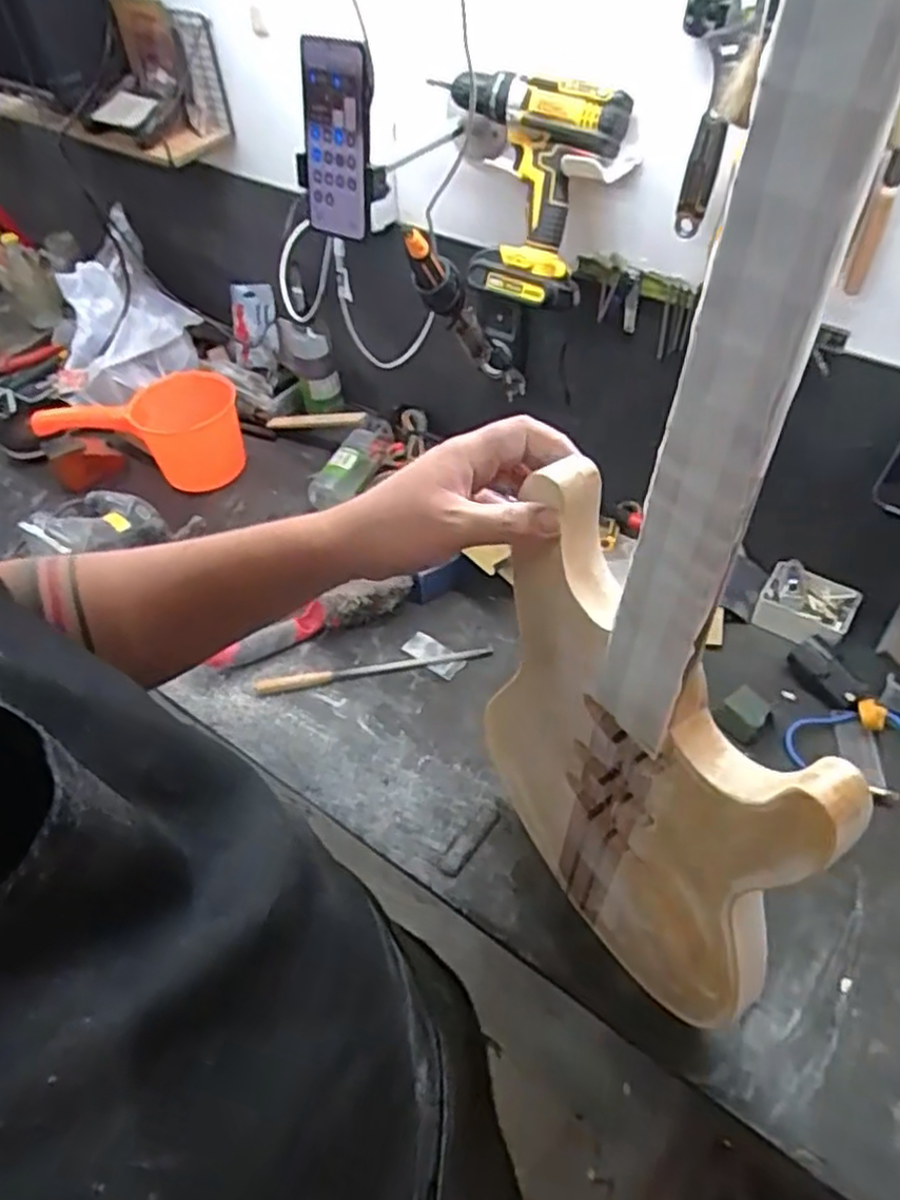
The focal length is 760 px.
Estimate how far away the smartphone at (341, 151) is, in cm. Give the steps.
Opposite edges: (337, 39), (336, 237)
Physical size across the view ≈ 19.1 cm
Size in pixels = sqrt((337 - 336)^2 + (237 - 39)^2) = 198 px
Distance from the camera = focal length * physical size / size in pixels = 760 * 19.1 / 198 = 73.3 cm
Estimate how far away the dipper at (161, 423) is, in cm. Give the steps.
Opposite edges: (32, 432), (236, 392)
Physical size across the view ≈ 33.2 cm
Size in pixels = sqrt((236 - 32)^2 + (432 - 392)^2) = 208 px
Distance from the camera = focal length * physical size / size in pixels = 760 * 33.2 / 208 = 121.3 cm
